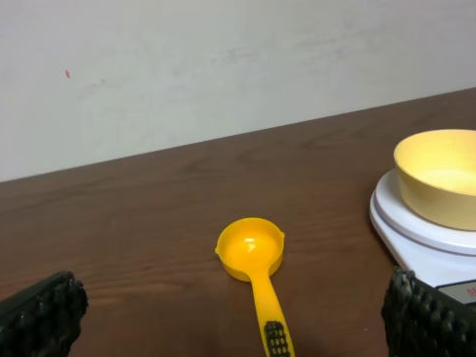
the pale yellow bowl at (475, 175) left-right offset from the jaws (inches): 9 right
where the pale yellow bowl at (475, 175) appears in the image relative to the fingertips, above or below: above
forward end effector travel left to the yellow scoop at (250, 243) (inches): 8
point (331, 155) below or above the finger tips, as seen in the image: above
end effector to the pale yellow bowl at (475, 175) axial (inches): 9
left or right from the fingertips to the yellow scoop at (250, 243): right
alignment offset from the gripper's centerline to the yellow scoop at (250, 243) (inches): 1 right; 5 down
